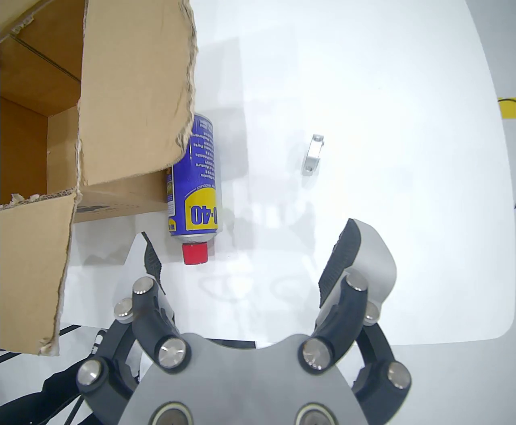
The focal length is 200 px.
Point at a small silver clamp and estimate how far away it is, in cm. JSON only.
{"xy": [312, 155], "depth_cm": 23.2}
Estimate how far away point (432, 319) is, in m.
0.240
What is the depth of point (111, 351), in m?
0.068
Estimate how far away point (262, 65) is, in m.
0.294
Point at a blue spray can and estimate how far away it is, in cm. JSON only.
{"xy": [194, 190], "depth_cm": 24.5}
